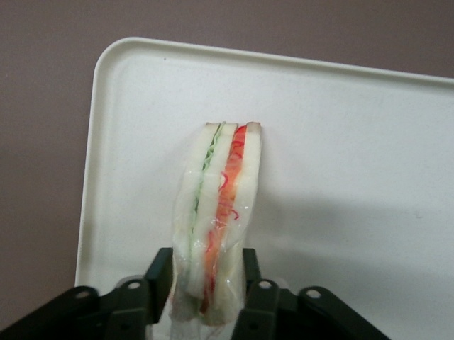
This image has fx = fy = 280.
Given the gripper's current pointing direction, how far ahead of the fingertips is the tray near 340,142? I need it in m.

roughly 0.071 m

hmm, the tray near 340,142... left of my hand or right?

right

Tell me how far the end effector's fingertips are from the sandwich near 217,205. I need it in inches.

roughly 1.4 in

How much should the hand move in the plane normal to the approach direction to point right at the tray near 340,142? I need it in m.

right 0.104 m, up 0.067 m

